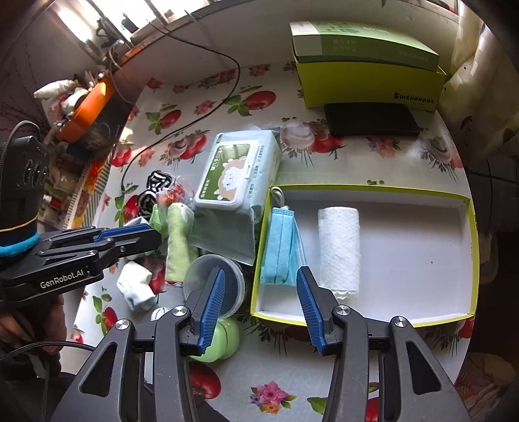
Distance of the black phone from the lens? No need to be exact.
The distance from the camera to the black phone is 26 cm.

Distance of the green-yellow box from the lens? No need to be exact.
The distance from the camera to the green-yellow box is 21 cm.

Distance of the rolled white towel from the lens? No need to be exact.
The distance from the camera to the rolled white towel is 20 cm.

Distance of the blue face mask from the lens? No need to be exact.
The distance from the camera to the blue face mask is 21 cm.

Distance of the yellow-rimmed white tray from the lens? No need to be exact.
The distance from the camera to the yellow-rimmed white tray is 18 cm.

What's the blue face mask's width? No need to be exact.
The breadth of the blue face mask is about 4 cm.

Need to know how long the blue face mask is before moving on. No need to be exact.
The estimated length of the blue face mask is 8 cm.

